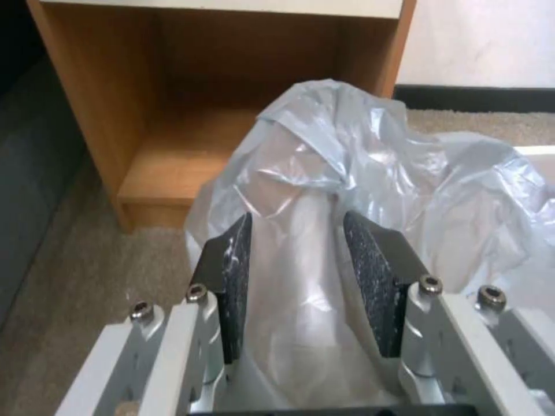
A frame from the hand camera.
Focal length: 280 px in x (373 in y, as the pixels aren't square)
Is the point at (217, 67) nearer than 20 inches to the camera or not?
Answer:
No.
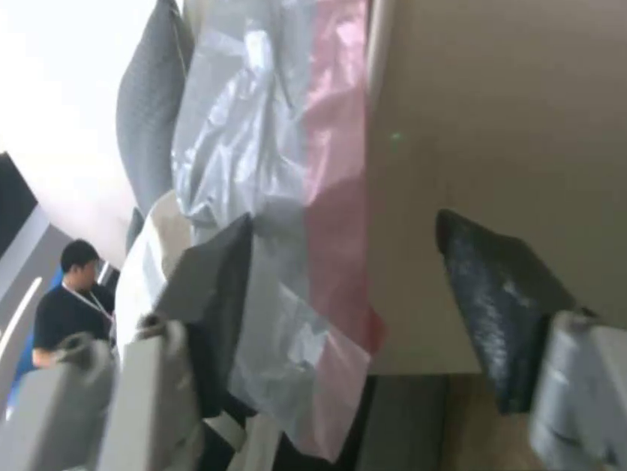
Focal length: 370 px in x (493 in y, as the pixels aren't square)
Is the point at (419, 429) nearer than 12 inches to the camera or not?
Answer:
No.
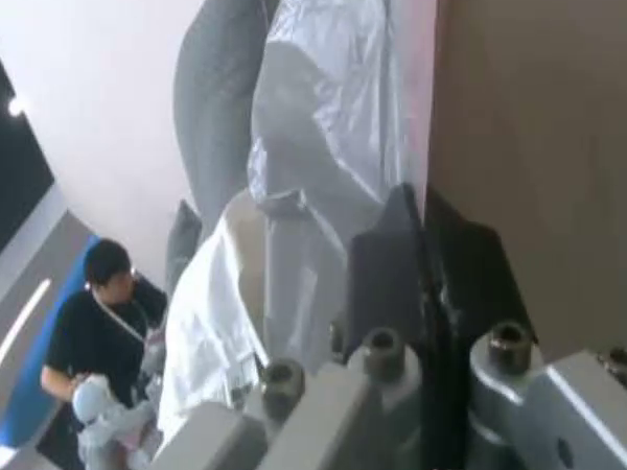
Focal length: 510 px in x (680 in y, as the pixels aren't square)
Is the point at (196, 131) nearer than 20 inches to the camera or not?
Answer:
No.
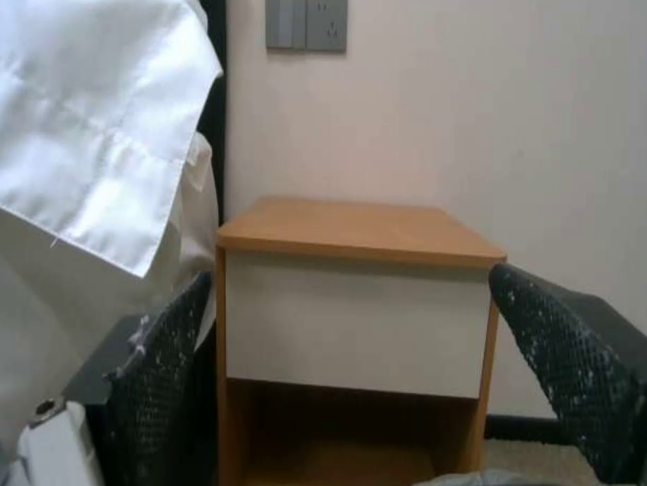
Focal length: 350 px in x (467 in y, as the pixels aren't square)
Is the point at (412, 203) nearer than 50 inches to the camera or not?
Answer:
Yes.
